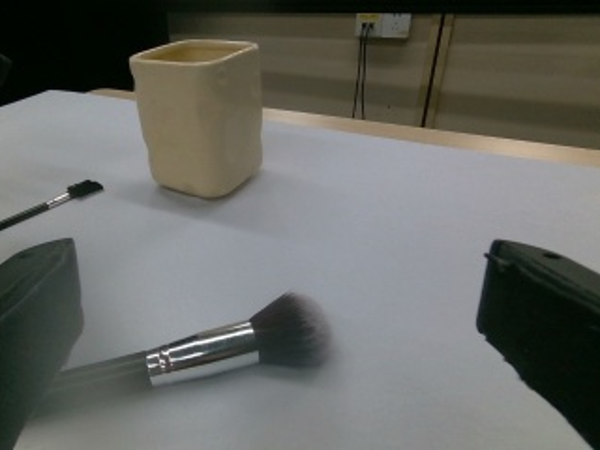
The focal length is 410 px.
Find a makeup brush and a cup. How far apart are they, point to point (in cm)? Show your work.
Makeup brush: at (282, 338), depth ≈ 19.1 cm
Cup: at (199, 74), depth ≈ 27.4 cm
Difference across the image ≈ 16.2 cm
Depth difference = 27.4 - 19.1 = 8.3 cm
Straight-line distance = sqrt(difference across the image^2 + depth difference^2) = sqrt(16.2^2 + 8.3^2) = 18.2 cm
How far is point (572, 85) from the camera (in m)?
1.190
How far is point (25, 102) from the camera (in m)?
0.633
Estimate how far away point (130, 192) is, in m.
0.356
